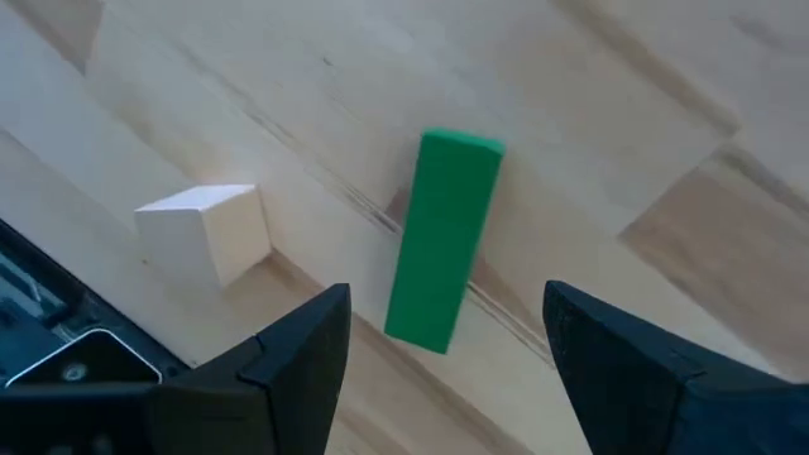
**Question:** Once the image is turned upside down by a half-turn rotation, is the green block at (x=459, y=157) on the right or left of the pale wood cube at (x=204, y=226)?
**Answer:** left

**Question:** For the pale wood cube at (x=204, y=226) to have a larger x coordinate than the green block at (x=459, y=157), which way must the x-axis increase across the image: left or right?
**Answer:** left

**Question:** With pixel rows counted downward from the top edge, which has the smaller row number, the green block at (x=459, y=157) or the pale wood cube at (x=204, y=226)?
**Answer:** the green block

